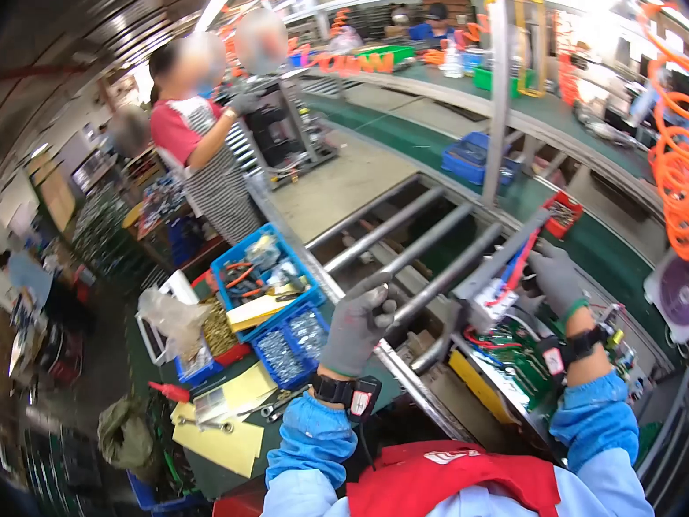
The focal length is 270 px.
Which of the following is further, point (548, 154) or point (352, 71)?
point (548, 154)

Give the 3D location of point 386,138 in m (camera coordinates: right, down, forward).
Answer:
(0.228, -0.651, 1.362)

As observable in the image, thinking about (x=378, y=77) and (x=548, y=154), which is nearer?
(x=378, y=77)

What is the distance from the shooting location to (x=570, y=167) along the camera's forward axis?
55.83 inches

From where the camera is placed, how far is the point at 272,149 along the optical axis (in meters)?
1.207

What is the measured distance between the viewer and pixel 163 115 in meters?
0.755

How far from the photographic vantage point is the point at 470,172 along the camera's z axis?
1003 millimetres

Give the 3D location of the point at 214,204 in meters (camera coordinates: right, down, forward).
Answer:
(-0.623, -0.254, 1.173)

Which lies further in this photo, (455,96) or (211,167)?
(211,167)

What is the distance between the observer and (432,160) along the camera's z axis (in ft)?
3.880

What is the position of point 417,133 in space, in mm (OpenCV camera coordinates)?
(406, -690, 1348)

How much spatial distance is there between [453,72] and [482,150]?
35.2cm

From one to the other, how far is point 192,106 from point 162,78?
215 millimetres

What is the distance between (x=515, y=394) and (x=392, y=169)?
105.8cm

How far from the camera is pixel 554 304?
30.0 cm

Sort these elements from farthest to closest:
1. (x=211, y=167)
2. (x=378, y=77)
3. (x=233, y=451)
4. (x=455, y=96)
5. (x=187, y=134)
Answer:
(x=211, y=167) > (x=378, y=77) > (x=187, y=134) > (x=455, y=96) > (x=233, y=451)

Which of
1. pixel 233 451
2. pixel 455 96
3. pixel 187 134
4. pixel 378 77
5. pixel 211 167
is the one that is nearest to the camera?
pixel 233 451

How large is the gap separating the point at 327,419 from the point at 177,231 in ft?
6.498

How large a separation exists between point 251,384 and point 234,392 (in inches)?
2.51

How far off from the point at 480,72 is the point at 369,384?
0.975 m

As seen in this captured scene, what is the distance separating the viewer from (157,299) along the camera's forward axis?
0.589 meters

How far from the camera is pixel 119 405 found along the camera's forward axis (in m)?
0.799

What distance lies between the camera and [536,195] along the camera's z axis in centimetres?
100.2
